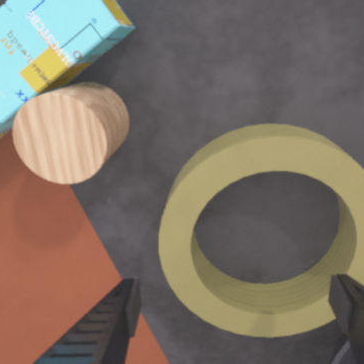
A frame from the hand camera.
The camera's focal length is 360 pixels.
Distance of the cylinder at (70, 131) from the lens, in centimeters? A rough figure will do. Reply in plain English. Around 14 cm.
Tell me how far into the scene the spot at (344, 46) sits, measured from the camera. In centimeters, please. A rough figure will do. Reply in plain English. I'd estimate 15 cm.
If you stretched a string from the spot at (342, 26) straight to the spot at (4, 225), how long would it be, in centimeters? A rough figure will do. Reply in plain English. Roughly 19 cm.
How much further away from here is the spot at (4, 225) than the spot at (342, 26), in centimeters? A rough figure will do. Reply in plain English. About 5 cm.
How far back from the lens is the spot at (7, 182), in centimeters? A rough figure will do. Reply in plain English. Estimated at 19 cm.
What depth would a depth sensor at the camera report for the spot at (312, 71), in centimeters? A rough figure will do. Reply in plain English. The depth is 16 cm.
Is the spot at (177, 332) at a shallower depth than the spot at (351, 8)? no
